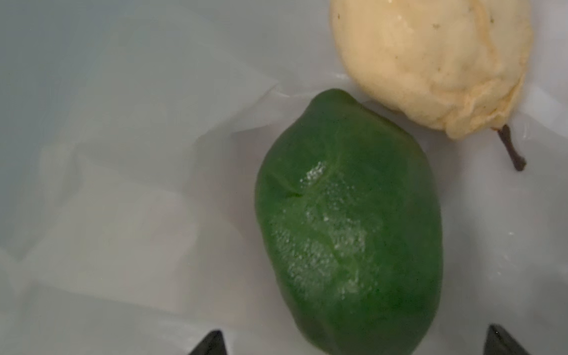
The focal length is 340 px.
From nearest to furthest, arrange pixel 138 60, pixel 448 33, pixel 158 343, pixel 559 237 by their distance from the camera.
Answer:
pixel 448 33 < pixel 559 237 < pixel 158 343 < pixel 138 60

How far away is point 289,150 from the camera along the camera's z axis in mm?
119

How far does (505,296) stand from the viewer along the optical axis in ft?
0.405

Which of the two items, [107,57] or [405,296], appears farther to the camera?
[107,57]

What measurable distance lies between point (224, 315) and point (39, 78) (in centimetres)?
19.1

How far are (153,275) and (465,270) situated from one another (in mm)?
151

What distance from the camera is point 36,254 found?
0.735ft

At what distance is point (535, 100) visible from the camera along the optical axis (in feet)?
0.413

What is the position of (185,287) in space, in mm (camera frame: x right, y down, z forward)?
(-46, 50, 183)

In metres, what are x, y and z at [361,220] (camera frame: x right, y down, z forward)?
(0.024, 0.012, 0.102)

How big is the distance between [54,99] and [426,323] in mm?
246

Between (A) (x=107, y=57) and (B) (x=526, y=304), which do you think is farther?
(A) (x=107, y=57)

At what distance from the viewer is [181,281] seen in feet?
0.604

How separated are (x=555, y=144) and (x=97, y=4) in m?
0.276

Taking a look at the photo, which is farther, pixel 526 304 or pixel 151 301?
pixel 151 301

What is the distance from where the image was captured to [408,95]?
10.5 centimetres

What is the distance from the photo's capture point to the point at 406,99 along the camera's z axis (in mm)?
106

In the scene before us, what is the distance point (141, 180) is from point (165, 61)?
0.066 metres

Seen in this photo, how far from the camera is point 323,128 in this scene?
0.113m

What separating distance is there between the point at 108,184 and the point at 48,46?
0.108m

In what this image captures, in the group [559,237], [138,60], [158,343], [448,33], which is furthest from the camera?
[138,60]

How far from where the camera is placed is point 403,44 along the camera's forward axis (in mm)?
98

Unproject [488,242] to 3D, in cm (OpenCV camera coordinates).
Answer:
(8.5, 2.5, 12.8)
